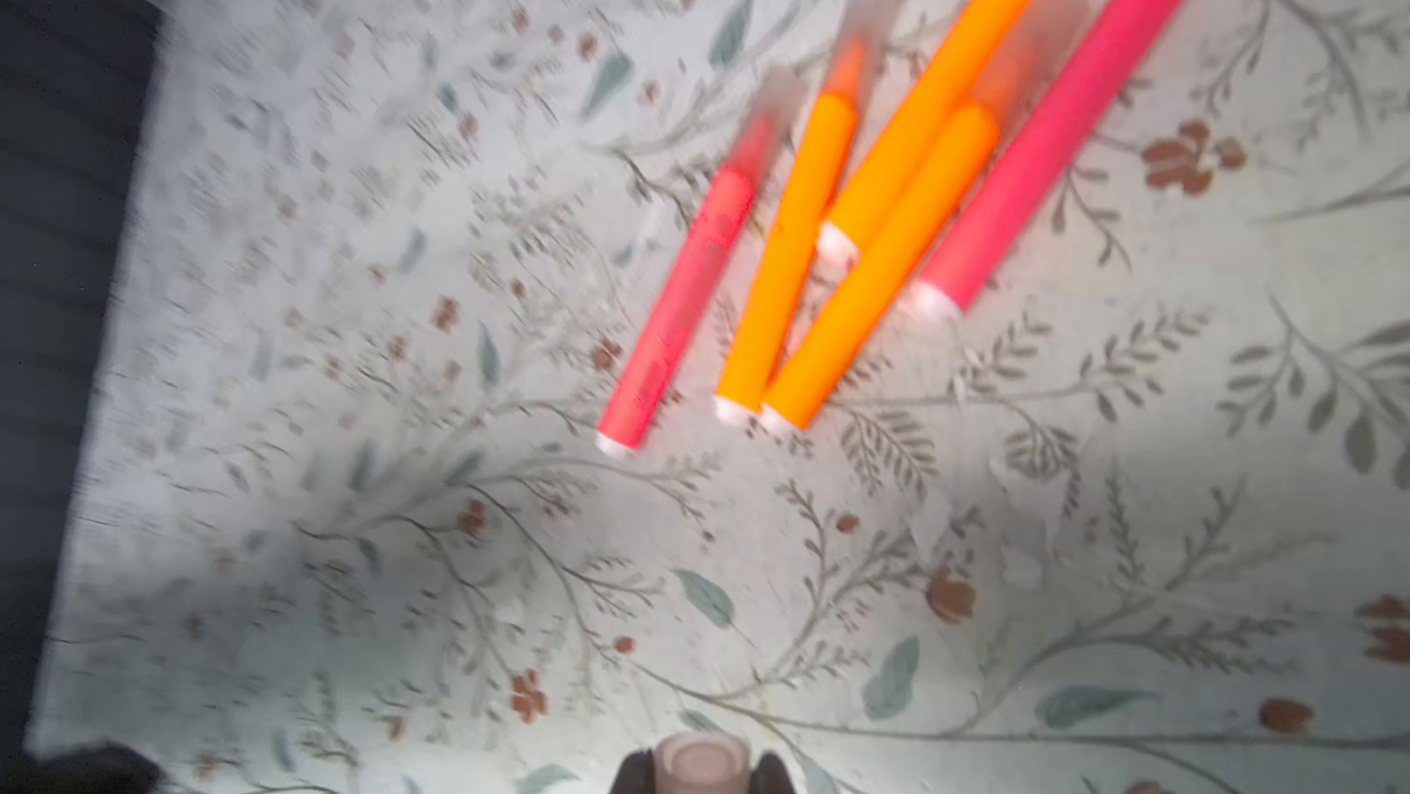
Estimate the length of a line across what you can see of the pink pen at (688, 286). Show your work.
True span: about 14.0 cm
Endpoints: (610, 454), (789, 70)
Apparent span = sqrt((789 - 610)^2 + (454 - 70)^2) = 424 px
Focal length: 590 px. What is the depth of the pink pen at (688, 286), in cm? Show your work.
Depth = focal length * true span / apparent span = 590 * 14.0 / 424 = 19.5 cm
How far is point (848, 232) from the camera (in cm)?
17.1
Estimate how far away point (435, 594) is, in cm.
25.3
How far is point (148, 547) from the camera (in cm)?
40.4
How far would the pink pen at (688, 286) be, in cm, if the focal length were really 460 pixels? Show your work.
Depth = focal length * true span / apparent span = 460 * 14.0 / 424 = 15.2 cm
